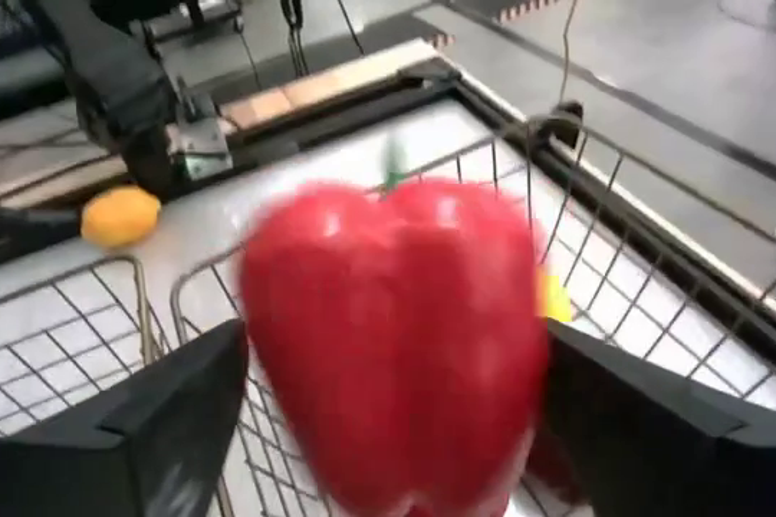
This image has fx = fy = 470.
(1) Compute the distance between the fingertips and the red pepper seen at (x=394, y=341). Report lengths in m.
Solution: About 0.020 metres.
